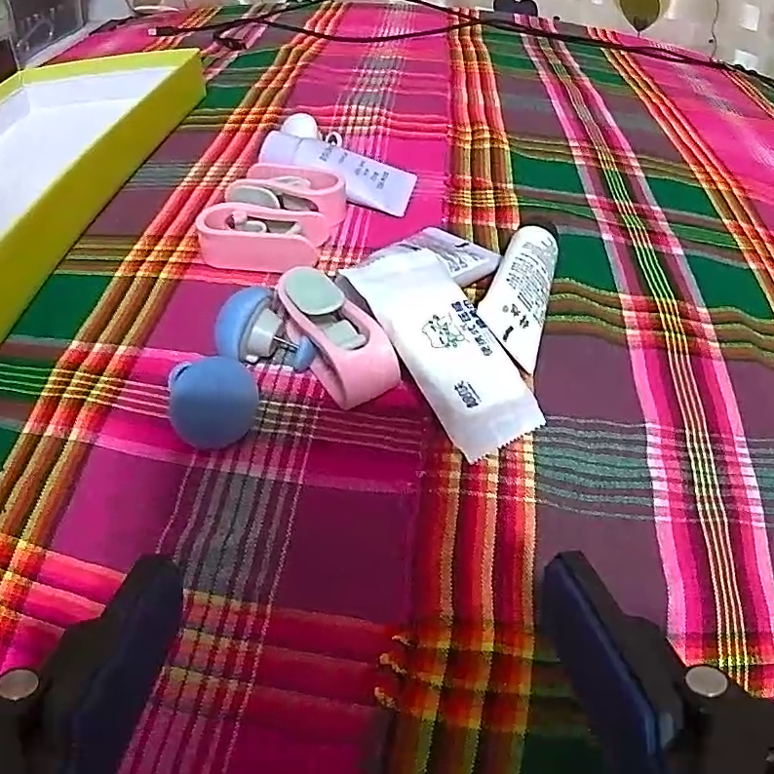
(1) If a robot mixed up left and right and fetched what it thought was the right one of the blue ball at [213, 399] and the white packet at [452, 355] in this image, which would it bring, the blue ball at [213, 399] or the white packet at [452, 355]?
Options: the white packet | the blue ball
Solution: the blue ball
(2) Which way should I push the blue ball at [213, 399] to get it farther from the white packet at [452, 355]: right or left, from the camera's view?
Options: left | right
Solution: left
